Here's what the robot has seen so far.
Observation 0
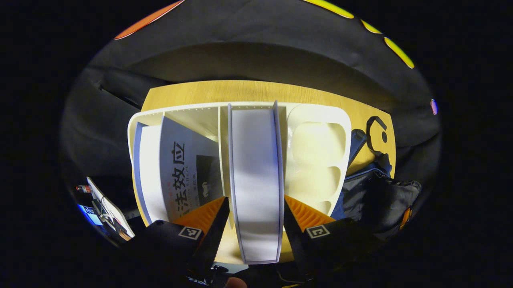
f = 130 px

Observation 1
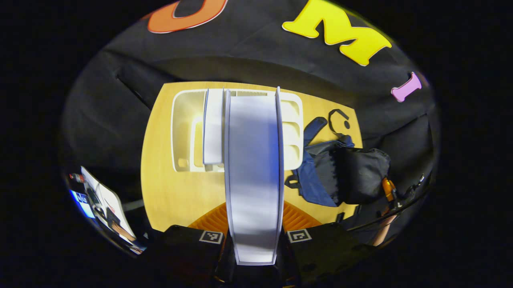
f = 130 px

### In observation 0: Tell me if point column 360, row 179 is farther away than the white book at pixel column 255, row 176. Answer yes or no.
Yes.

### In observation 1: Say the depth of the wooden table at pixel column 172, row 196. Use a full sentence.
The depth of the wooden table at pixel column 172, row 196 is 35.2 cm.

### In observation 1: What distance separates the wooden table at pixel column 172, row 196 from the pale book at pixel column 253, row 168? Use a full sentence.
The pale book at pixel column 253, row 168 lies at a distance from the wooden table at pixel column 172, row 196 of about 44.0 cm.

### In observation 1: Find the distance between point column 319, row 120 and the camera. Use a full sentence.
The photo places point column 319, row 120 at a depth of 51.6 cm.

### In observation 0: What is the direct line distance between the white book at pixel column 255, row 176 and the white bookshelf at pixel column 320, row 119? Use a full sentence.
The Euclidean distance from the white book at pixel column 255, row 176 to the white bookshelf at pixel column 320, row 119 measures 11.2 cm.

